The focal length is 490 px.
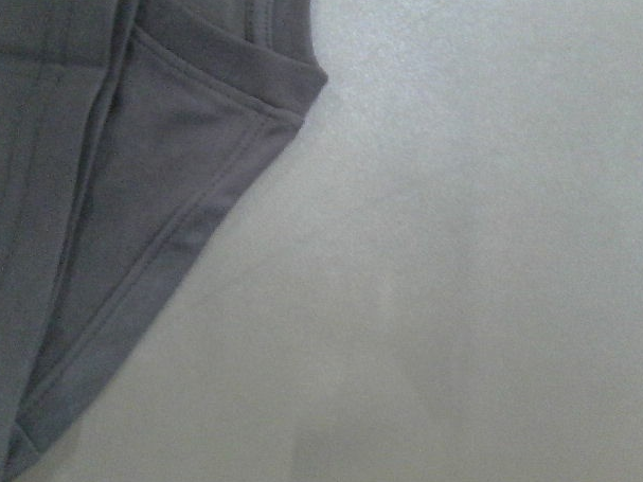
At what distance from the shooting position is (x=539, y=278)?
0.195m

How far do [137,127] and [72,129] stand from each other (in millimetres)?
20

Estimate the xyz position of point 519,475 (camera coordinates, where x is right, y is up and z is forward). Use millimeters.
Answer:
(75, -89, 186)

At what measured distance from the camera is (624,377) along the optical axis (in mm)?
198

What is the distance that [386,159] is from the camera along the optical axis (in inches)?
7.32

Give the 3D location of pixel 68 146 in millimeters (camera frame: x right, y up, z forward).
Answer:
(-83, 31, 161)

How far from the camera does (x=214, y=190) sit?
0.171 meters

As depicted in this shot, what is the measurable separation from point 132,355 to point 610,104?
21.5 cm

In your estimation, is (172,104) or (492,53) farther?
(492,53)

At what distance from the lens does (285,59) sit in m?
0.178

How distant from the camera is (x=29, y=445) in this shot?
15.3 cm

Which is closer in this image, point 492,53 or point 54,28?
point 54,28

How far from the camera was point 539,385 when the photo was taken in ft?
0.625

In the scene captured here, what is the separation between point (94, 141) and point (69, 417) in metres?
0.090

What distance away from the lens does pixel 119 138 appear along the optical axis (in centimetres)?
16.6

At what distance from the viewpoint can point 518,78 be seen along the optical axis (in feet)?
0.658

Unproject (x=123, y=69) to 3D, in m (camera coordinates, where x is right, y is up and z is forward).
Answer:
(-0.068, 0.059, 0.168)

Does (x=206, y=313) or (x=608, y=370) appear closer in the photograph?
(x=206, y=313)

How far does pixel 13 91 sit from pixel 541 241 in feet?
0.652

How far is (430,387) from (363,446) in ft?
0.106
